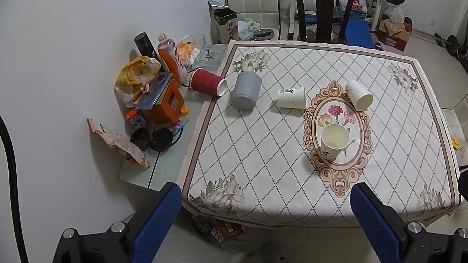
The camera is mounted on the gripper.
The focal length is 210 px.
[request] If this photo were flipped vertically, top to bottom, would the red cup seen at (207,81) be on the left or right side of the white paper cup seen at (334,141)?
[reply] left
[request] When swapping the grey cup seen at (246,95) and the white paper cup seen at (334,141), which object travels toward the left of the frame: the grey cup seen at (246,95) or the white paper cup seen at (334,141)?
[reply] the white paper cup
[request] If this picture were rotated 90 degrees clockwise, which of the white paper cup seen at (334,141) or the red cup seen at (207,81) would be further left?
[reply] the white paper cup
